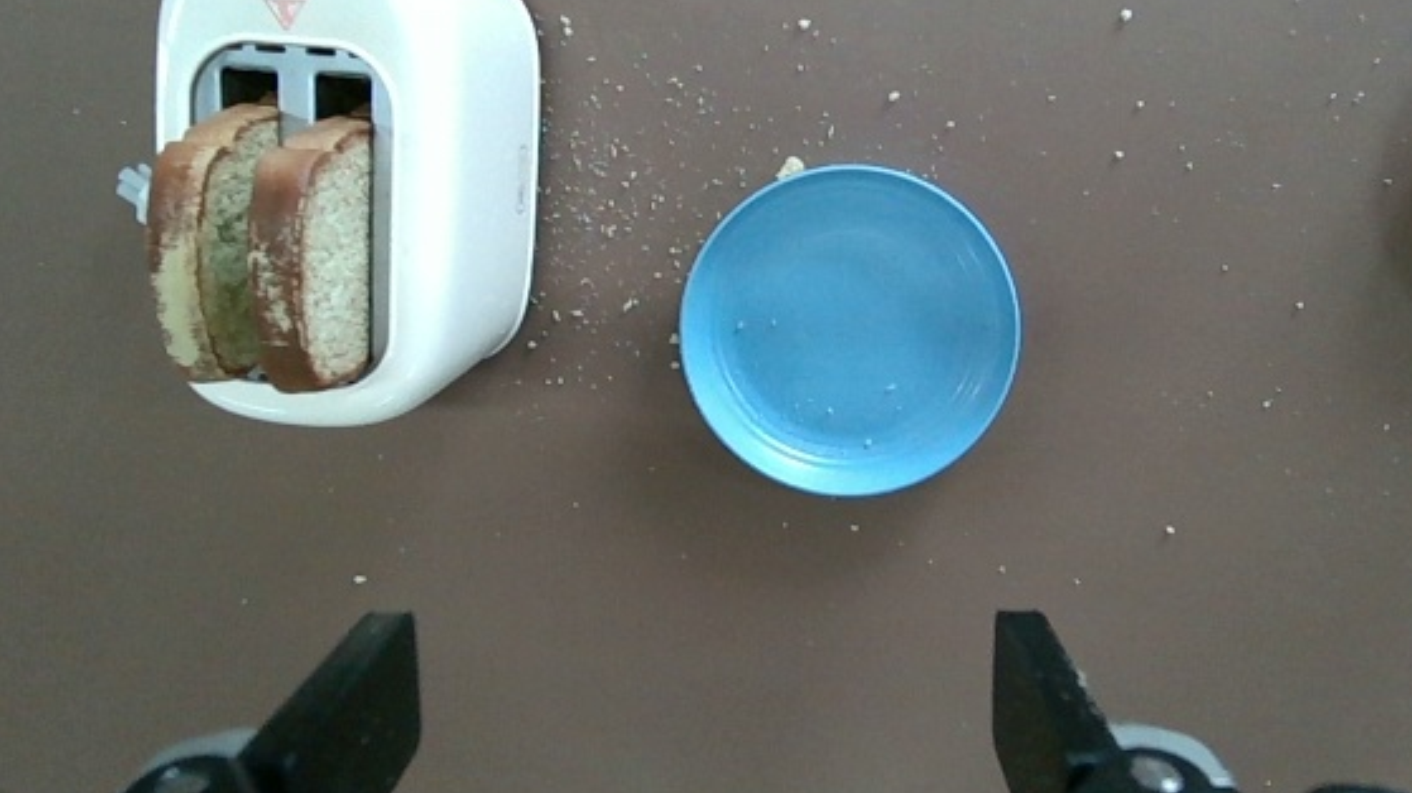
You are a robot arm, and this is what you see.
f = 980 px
Prompt: Seen through the back of a slide of this image, which side holds the white toaster, right or left?
1: right
2: left
Response: 1

Prompt: Assuming x increases rightward, does the white toaster have a smaller x-coordinate than the image's centre pixel?
1: no
2: yes
Response: 2

